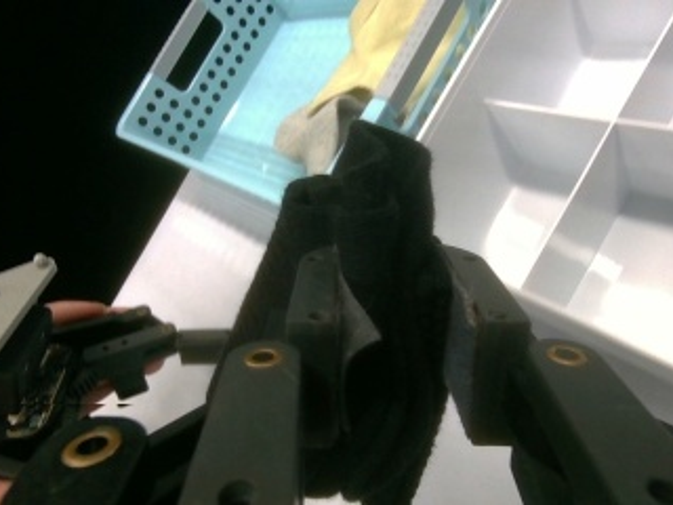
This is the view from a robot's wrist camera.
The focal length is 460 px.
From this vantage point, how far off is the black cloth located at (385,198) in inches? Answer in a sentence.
It's 3.4 inches away.

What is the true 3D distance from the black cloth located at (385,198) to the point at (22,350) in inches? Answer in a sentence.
I'd say 8.0 inches.

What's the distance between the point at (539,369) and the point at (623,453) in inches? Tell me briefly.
Just about 0.6 inches.

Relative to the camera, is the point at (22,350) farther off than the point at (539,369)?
yes

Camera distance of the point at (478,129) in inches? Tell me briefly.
Maybe 8.4 inches.

